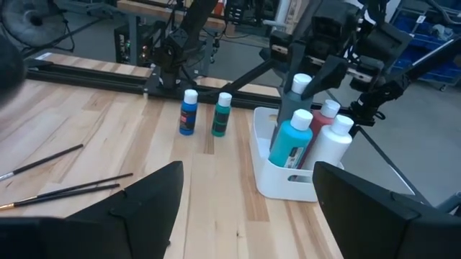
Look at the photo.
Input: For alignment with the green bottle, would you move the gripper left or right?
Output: left
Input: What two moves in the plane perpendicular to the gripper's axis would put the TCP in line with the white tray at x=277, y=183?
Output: Move 0.066 m right and 0.159 m down to align with the white tray.
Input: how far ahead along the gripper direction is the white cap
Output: 0.260 m ahead.
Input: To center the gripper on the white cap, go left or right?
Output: From what I can see, right.
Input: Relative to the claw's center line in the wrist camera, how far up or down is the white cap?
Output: 0.004 m up in the wrist view.
